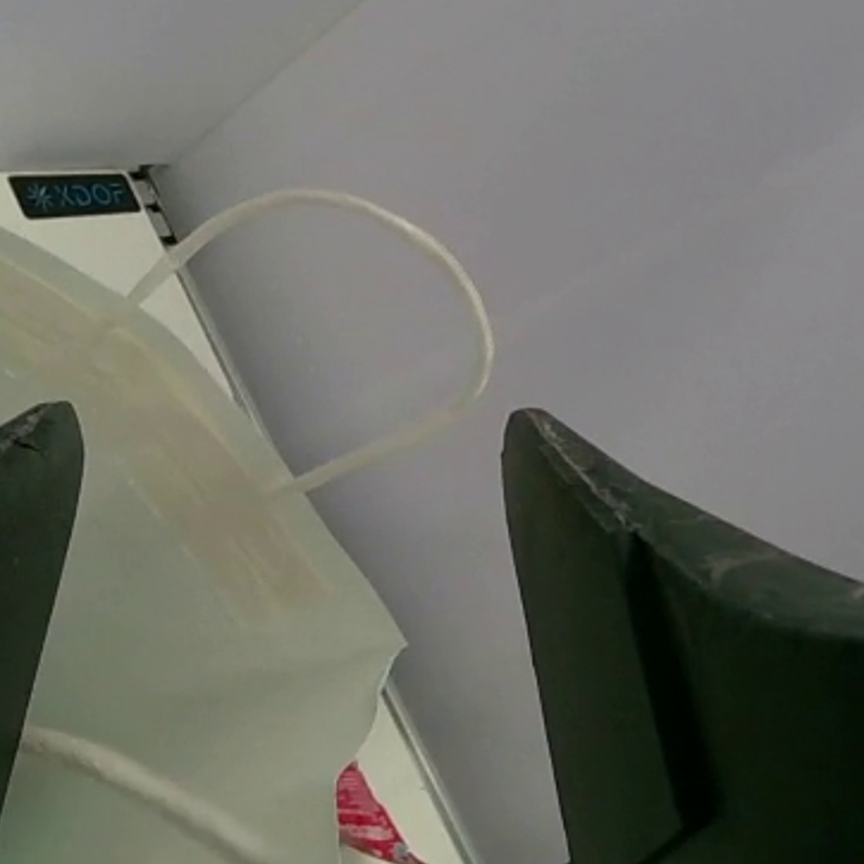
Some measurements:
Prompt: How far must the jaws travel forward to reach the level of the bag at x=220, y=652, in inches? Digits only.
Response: 1.0

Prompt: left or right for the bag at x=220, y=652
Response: left

